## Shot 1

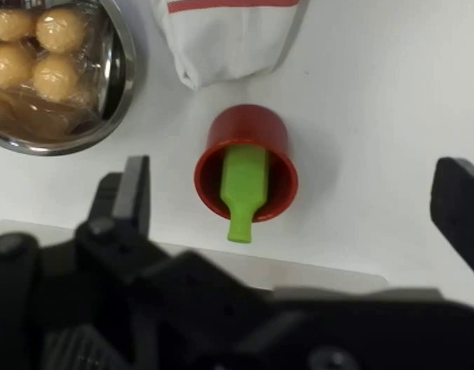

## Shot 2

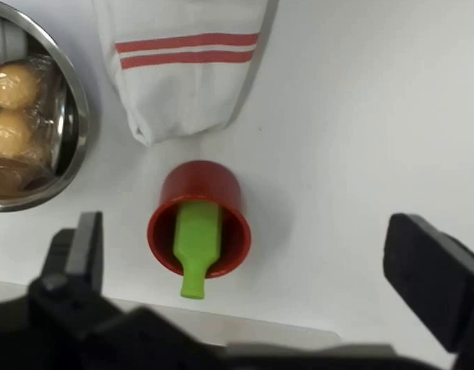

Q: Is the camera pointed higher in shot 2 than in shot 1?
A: yes
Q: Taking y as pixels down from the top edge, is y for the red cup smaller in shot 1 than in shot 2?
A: yes
